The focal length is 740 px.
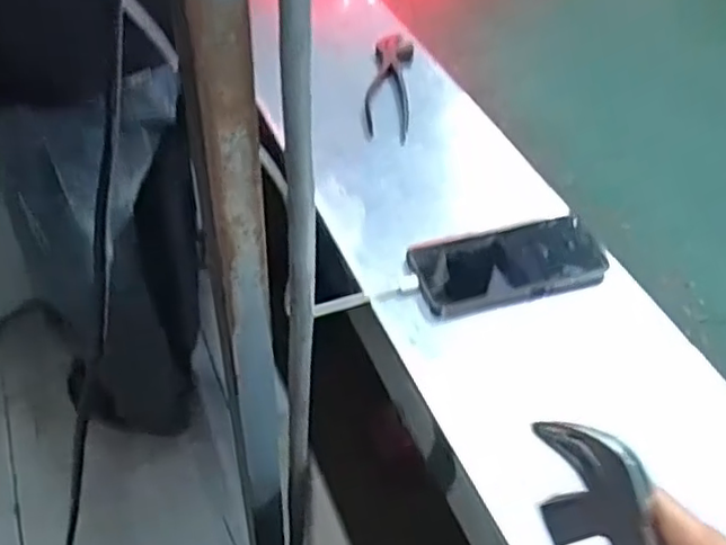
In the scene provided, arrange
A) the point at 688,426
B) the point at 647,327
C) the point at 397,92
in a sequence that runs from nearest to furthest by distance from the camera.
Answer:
the point at 688,426, the point at 647,327, the point at 397,92

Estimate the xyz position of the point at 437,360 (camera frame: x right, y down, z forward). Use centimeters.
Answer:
(6.2, 7.4, 61.3)

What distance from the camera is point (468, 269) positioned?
0.66 m

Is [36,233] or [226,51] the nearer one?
[226,51]

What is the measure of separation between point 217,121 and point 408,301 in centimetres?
32.6

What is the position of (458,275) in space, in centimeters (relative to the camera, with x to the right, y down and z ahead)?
(8.5, 0.3, 66.1)

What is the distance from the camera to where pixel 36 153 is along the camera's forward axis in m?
0.82

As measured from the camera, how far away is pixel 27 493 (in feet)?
4.30

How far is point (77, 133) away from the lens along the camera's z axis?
0.81 meters

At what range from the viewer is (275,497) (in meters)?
0.65

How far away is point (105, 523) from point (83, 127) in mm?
751

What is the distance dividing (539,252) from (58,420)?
1114mm

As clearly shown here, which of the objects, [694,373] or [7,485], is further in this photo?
[7,485]

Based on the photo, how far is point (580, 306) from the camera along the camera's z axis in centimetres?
64.7

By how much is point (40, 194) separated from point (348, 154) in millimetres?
381

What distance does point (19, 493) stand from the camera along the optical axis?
4.270 feet

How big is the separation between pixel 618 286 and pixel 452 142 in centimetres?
25.2

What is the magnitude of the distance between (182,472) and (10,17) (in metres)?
0.87

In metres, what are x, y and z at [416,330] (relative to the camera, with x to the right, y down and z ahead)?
(0.046, 0.049, 0.627)

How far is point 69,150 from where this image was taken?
32.45 inches

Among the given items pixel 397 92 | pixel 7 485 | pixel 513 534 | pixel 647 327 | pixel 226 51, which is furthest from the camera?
pixel 7 485

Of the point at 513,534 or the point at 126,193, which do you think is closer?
the point at 513,534

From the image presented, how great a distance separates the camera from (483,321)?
2.108 feet
